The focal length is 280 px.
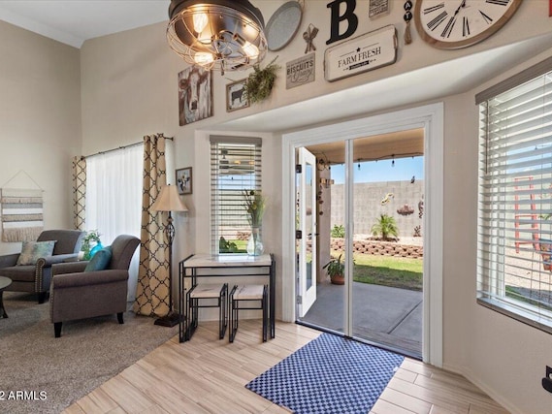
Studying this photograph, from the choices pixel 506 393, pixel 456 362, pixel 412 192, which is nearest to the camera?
pixel 506 393

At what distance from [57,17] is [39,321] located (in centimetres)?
436

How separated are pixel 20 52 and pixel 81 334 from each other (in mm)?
4554

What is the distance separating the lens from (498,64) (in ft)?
5.49

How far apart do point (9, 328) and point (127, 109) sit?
2.99 m

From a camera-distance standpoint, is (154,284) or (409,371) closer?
(409,371)

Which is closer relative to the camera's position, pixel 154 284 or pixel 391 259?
pixel 391 259

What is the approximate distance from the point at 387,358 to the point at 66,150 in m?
5.74

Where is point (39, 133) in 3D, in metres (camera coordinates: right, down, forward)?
(-3.85, -1.20, 4.78)

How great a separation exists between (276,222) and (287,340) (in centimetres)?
123

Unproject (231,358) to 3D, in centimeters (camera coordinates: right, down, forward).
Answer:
(-38, 129, 244)

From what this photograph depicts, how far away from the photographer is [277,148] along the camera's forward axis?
3.22m

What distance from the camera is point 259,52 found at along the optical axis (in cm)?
147

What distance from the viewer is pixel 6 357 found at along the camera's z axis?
8.22ft

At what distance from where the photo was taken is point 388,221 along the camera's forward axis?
2754mm

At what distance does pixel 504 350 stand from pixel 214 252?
2685 millimetres

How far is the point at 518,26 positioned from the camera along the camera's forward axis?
1.42m

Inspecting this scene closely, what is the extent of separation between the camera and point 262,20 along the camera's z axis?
1.34m

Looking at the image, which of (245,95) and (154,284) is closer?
(245,95)

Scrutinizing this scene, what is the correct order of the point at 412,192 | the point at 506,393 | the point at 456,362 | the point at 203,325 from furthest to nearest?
the point at 203,325 → the point at 412,192 → the point at 456,362 → the point at 506,393

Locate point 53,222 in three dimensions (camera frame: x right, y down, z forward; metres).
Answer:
(-3.75, 0.26, 4.95)

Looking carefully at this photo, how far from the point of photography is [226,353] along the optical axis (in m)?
2.52

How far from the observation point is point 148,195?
3513 mm
